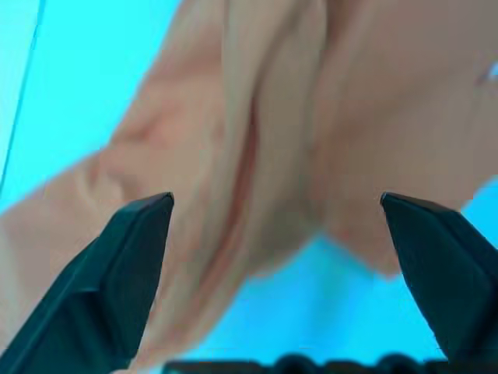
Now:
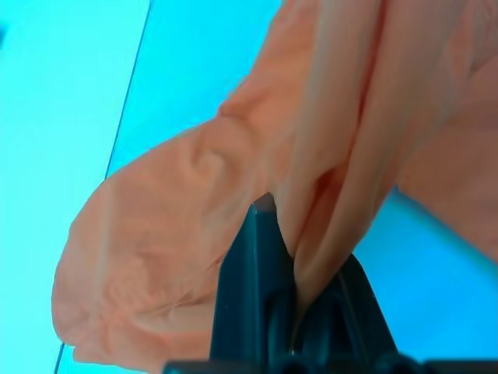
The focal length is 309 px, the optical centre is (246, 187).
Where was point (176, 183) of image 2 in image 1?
[57, 224]
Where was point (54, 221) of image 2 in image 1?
out of view
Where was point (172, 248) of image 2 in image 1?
hidden
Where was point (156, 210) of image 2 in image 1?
[37, 254]
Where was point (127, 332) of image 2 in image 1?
out of view
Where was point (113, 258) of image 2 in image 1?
out of view
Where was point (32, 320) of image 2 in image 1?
out of view
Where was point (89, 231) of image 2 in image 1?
out of view
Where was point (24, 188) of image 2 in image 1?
out of view
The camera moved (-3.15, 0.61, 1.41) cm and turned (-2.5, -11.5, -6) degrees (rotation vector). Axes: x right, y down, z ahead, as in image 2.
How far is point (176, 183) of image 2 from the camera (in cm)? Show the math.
Same point in image 1: (57, 224)
Lens distortion: small
With the camera's turn undone = (57, 224) rotated by (2.5, 11.5, 6) degrees = (132, 193)
Parallax in x = 132 - 176 = -44 px
Pixels from centre = 132 - 246 = -114 px
Depth = (focal length * move right - pixels from centre * move ahead) / parallax = (309 * (-3.15) - (-114) * 1.41) / (-44) = (-973.35 - (-160.74)) / (-44) = -812.61 / (-44) = 18.5 cm
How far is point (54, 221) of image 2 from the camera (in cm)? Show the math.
Same point in image 1: out of view, so can't triangulate
Estimated depth: about 25.3 cm
